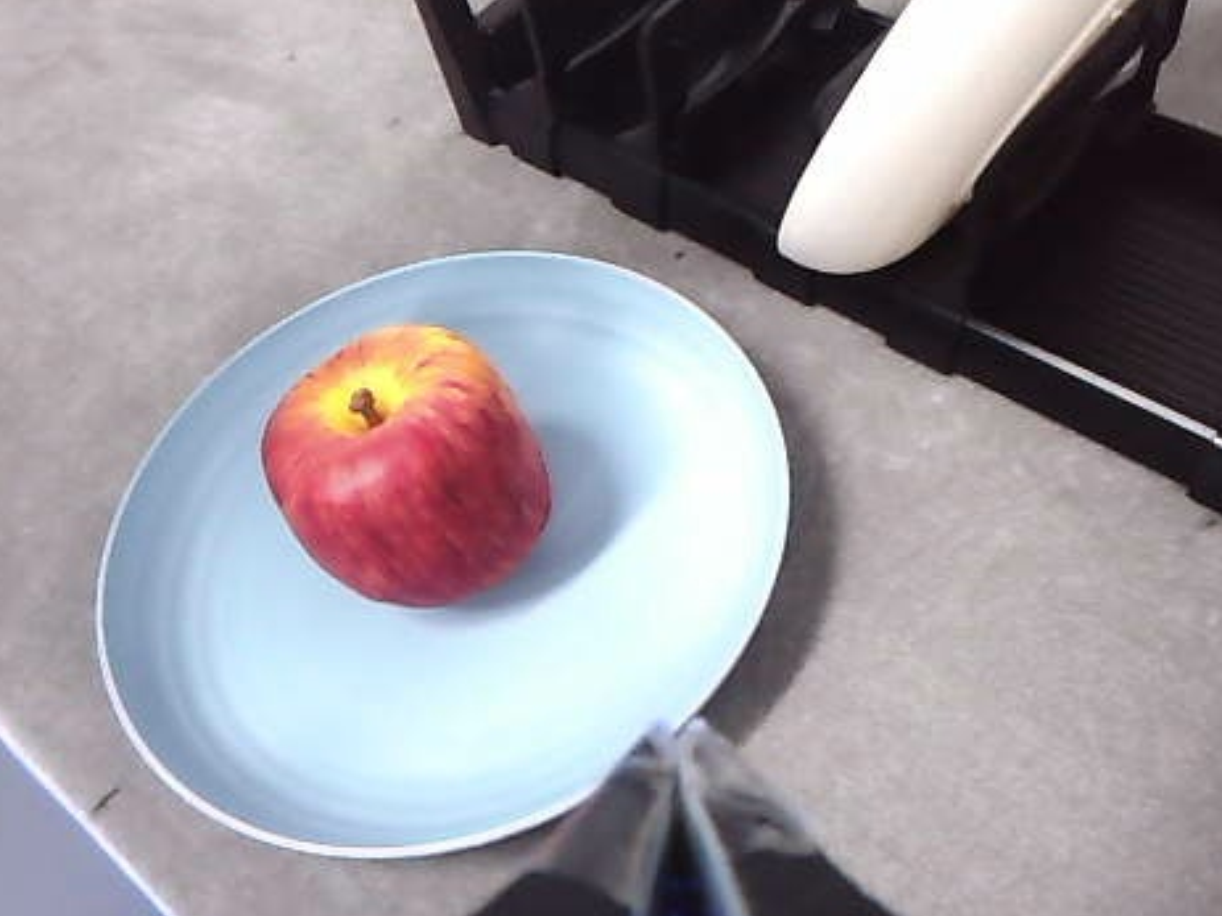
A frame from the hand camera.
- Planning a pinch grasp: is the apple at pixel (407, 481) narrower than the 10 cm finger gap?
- yes
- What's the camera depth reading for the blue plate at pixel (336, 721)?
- 33.1 cm
